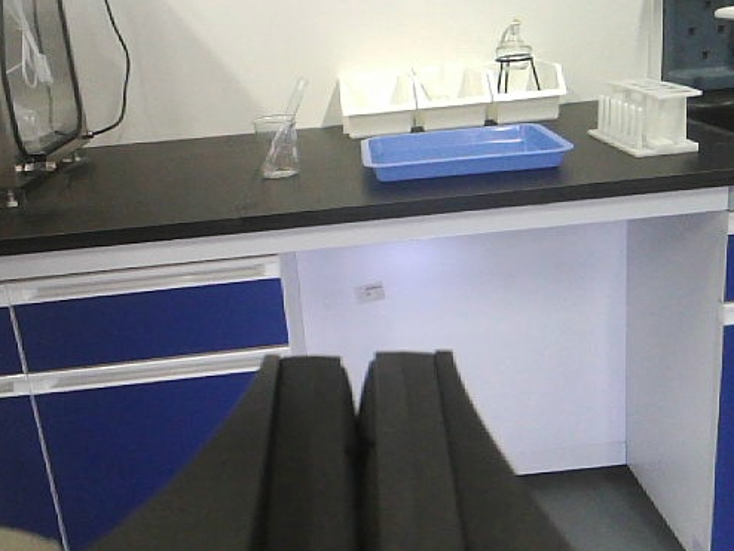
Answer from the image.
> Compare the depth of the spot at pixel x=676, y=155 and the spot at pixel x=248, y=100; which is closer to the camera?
spot at pixel x=676, y=155
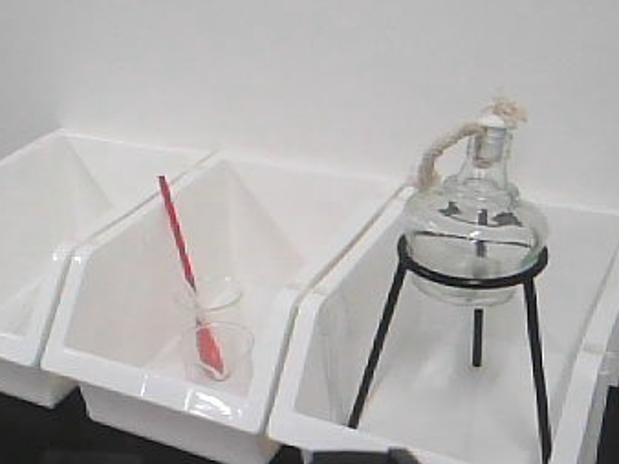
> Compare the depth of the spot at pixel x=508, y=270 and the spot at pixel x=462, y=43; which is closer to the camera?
spot at pixel x=508, y=270
